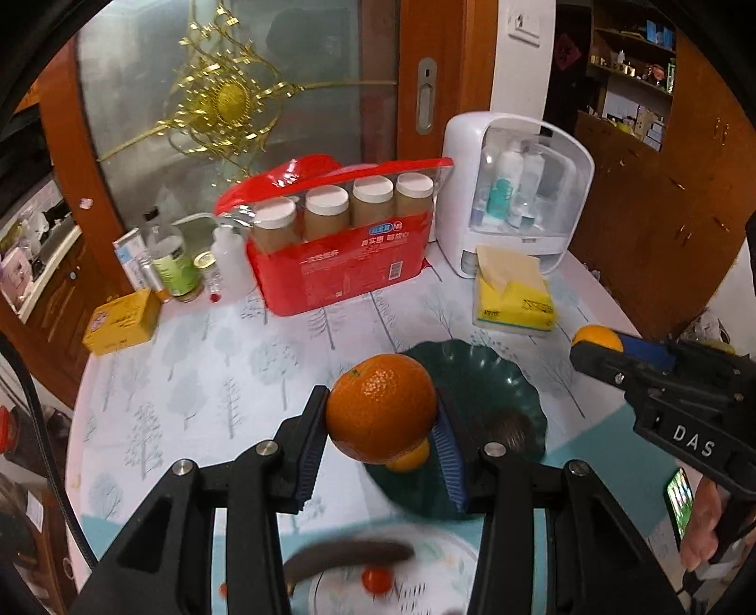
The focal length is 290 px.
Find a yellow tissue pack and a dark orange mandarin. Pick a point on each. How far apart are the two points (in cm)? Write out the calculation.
Yellow tissue pack: at (513, 294), depth ≈ 40.7 cm
Dark orange mandarin: at (381, 408), depth ≈ 9.6 cm
Difference across the image ≈ 21.8 cm
Depth difference = 40.7 - 9.6 = 31.1 cm
Distance = sqrt(difference across the image^2 + depth difference^2) = sqrt(21.8^2 + 31.1^2) = 38.0 cm
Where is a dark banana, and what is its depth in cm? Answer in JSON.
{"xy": [348, 552], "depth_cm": 22.0}
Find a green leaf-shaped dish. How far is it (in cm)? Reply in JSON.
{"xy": [490, 377], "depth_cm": 37.3}
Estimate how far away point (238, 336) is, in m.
0.433
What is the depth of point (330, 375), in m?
0.392
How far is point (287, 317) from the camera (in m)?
0.460
